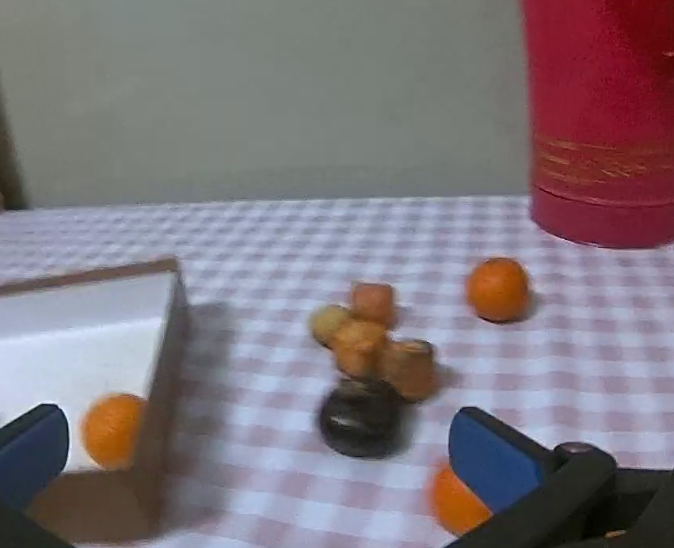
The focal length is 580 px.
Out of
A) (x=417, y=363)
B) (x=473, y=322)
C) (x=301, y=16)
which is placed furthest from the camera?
(x=301, y=16)

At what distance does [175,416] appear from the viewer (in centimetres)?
30.4

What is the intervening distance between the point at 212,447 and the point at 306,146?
412mm

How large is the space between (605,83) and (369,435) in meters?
0.31

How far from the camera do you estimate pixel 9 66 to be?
0.69m

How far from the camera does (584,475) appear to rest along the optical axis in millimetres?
82

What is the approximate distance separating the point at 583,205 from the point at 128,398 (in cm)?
35.5

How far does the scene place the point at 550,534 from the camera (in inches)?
2.72

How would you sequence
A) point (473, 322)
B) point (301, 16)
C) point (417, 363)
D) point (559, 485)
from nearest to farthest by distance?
point (559, 485) < point (417, 363) < point (473, 322) < point (301, 16)

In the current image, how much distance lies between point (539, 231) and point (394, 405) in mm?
273

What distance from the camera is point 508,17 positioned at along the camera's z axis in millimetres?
510

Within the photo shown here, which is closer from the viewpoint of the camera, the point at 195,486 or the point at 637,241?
the point at 195,486

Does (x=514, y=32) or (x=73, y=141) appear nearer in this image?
(x=514, y=32)

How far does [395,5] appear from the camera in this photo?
53.6 centimetres

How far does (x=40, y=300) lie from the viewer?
38.7cm

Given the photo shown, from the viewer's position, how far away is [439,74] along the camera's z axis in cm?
55.4

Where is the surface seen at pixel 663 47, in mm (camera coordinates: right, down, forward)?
(241, -159, 357)

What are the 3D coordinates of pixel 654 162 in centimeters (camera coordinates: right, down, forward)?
(24.4, -8.2, 39.6)

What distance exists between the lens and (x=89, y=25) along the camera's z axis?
2.080 ft

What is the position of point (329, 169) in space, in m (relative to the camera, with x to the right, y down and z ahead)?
(-0.007, -0.113, 0.631)

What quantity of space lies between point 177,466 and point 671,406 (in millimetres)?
251

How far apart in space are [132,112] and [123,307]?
36.5 cm

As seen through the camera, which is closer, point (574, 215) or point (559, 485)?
point (559, 485)
